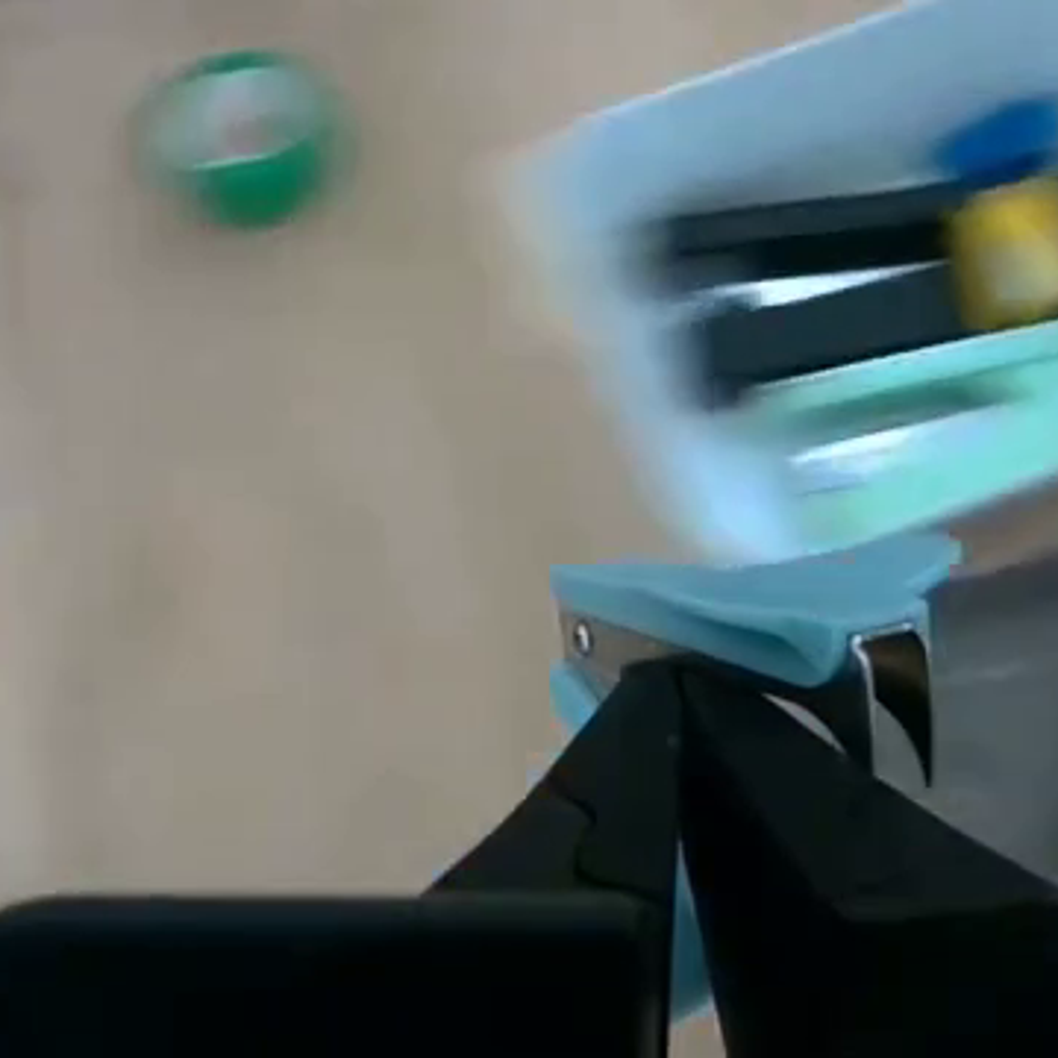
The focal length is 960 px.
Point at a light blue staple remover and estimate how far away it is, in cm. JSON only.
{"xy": [812, 621], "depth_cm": 10.0}
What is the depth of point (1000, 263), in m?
0.280
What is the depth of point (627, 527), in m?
0.316
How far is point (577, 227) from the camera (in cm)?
26.8
